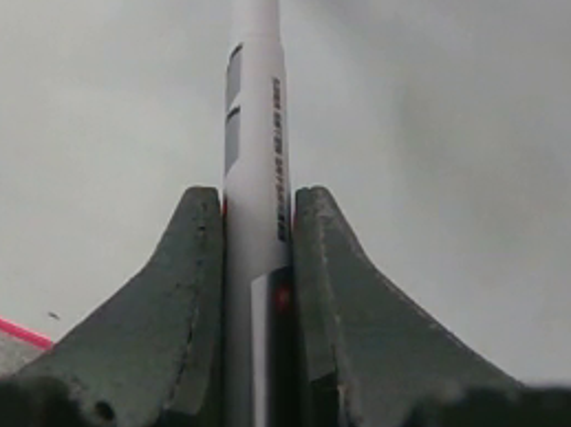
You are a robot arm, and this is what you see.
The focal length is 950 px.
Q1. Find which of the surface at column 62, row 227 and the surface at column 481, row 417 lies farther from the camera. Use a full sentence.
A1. Comparing how far the surface at column 62, row 227 and the surface at column 481, row 417 are from the camera, the farther is the surface at column 62, row 227.

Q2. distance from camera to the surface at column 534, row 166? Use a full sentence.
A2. In this image, the depth of the surface at column 534, row 166 is roughly 20.5 cm.

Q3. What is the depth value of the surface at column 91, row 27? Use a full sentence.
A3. The estimated depth of the surface at column 91, row 27 from the camera is 22.3 cm.

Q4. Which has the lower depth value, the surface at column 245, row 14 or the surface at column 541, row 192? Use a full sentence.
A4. Looking at the surface at column 245, row 14 and the surface at column 541, row 192, what sits nearer the lens is the surface at column 245, row 14.

